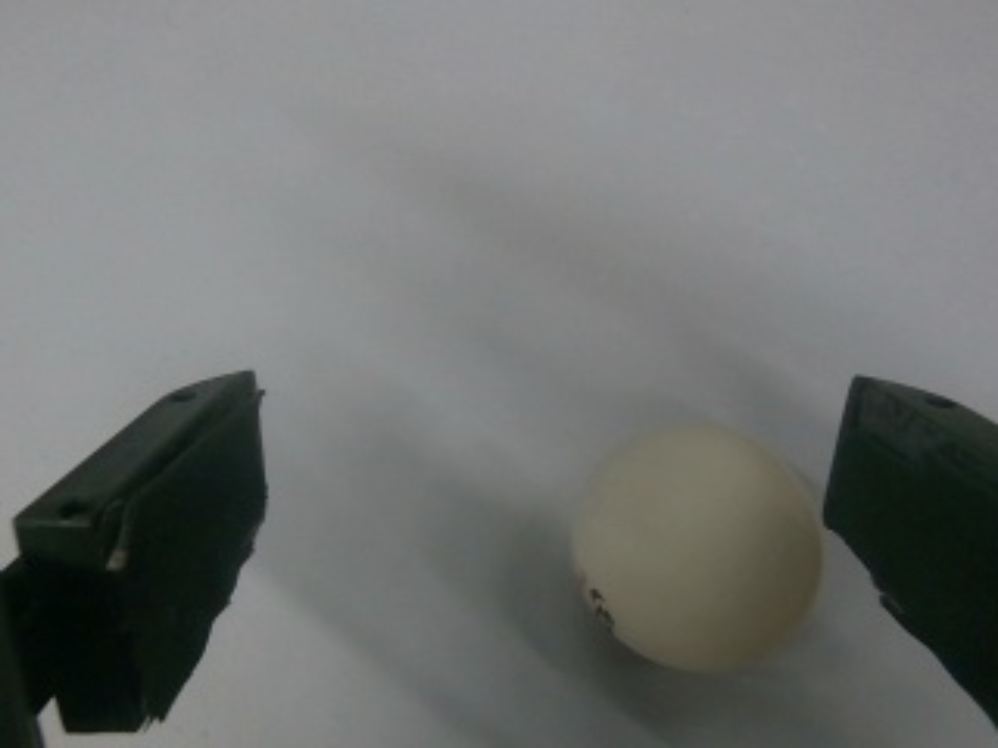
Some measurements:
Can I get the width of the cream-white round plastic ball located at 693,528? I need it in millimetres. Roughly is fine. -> 36 millimeters
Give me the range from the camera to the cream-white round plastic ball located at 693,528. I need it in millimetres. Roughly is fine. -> 101 millimeters
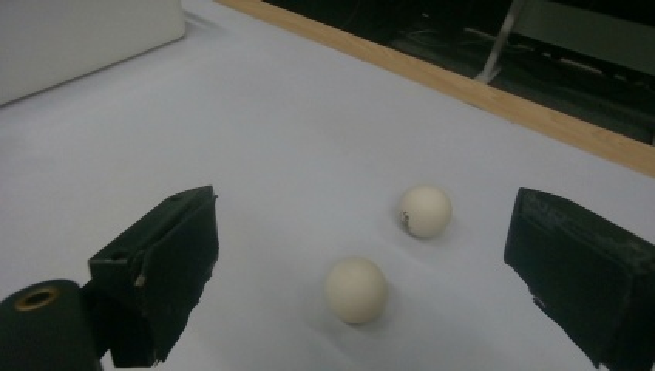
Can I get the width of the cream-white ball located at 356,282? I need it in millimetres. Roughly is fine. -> 37 millimeters
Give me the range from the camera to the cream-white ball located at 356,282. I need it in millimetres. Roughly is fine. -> 200 millimeters
